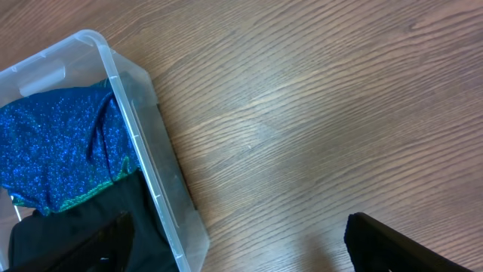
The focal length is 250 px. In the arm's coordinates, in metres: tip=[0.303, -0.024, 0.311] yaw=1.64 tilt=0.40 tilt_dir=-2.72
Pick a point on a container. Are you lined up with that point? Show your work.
Container: pixel (79, 61)
Going straight down, the gripper lands at: (267, 145)
Error right in the image ≈ -0.277 m
Error up in the image ≈ 0.128 m
Image right, in the arm's axes = (cos(yaw), sin(yaw)) = (cos(1.64), sin(1.64)) = (-0.069, 0.998)
Image up, in the arm's axes = (-sin(yaw), cos(yaw)) = (-0.998, -0.069)
Move = error right × image right + error up × image up = -0.277 × (-0.069, 0.998) + 0.128 × (-0.998, -0.069) = (-0.109, -0.285) m
Goal = tip + move = (0.303, -0.024) + (-0.109, -0.285) = (0.194, -0.309) m
Distance to move = √((-0.109)² + (-0.285)²) = 0.305 m
Lined up (within 0.02 m)? 0.305 ≥ 0.02, so no
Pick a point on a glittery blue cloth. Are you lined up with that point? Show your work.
Glittery blue cloth: pixel (68, 153)
Going straight down, the gripper lands at: (267, 145)
Error right in the image ≈ -0.273 m
Error up in the image ≈ -0.006 m
Image right, in the arm's axes = (cos(yaw), sin(yaw)) = (cos(1.64), sin(1.64)) = (-0.069, 0.998)
Image up, in the arm's axes = (-sin(yaw), cos(yaw)) = (-0.998, -0.069)
Move = error right × image right + error up × image up = -0.273 × (-0.069, 0.998) + (-0.006) × (-0.998, -0.069) = (0.025, -0.272) m
Goal = tip + move = (0.303, -0.024) + (0.025, -0.272) = (0.328, -0.296) m
Distance to move = √(0.025² + (-0.272)²) = 0.273 m
Lined up (within 0.02 m)? 0.273 ≥ 0.02, so no
